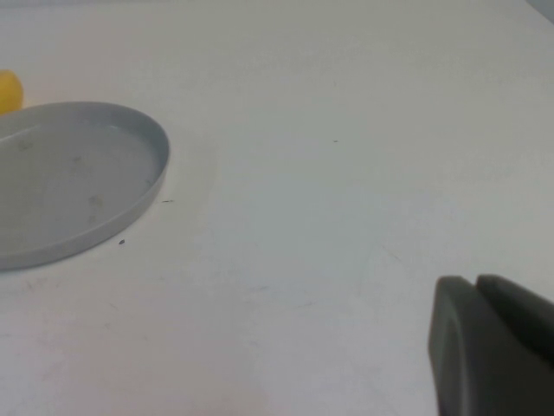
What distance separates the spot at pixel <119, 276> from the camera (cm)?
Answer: 31.3
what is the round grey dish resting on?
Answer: it's resting on a pale, whitish tabletop.
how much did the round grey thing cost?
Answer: there's no way to tell its price from the photo.
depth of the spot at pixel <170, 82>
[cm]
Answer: 50.3
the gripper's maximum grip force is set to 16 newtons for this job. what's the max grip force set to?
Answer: 16 newtons
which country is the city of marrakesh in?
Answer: marrakesh is in morocco.
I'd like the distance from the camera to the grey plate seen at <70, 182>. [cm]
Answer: 38.1
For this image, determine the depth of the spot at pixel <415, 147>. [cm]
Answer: 41.5
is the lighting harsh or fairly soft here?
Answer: the lighting looks fairly soft and even, without harsh shadows.
